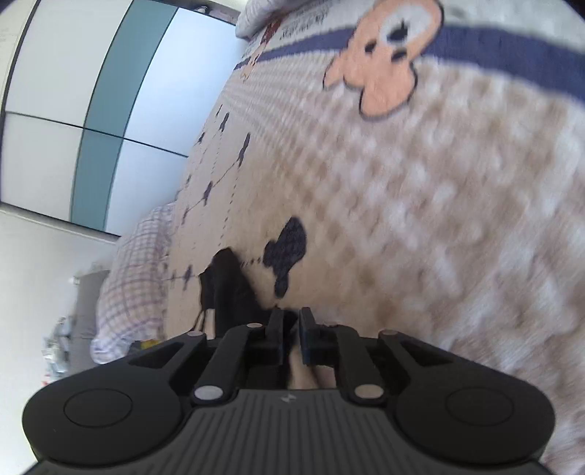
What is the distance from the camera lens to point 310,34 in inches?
11.55

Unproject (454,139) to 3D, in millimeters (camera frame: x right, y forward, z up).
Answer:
(77, 101, 50)

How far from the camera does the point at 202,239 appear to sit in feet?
1.738

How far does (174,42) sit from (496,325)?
1.702 metres

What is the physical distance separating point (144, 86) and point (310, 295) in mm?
1618

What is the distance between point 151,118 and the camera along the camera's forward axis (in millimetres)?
1320

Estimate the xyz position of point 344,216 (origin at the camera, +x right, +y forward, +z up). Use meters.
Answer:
(0.035, 0.162, 0.019)

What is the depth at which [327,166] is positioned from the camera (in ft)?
0.612

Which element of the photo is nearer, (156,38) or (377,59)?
(377,59)

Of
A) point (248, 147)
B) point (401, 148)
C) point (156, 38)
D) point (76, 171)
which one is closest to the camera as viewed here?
point (401, 148)

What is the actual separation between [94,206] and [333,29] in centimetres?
188.2

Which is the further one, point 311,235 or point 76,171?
point 76,171

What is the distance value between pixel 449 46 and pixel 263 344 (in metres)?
0.178

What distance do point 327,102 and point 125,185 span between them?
5.669 feet

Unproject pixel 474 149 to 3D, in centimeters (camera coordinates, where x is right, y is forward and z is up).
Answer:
(8.0, 9.1, 4.2)

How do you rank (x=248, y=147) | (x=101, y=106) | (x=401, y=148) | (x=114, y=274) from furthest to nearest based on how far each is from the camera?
1. (x=101, y=106)
2. (x=114, y=274)
3. (x=248, y=147)
4. (x=401, y=148)

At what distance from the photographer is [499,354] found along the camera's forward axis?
68 millimetres

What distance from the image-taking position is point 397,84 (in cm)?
13.6

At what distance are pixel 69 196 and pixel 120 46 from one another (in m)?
1.048

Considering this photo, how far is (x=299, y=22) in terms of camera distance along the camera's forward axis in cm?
35.9

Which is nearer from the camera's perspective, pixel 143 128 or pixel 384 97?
pixel 384 97

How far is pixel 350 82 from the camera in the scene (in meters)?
0.177

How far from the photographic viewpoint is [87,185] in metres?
1.410
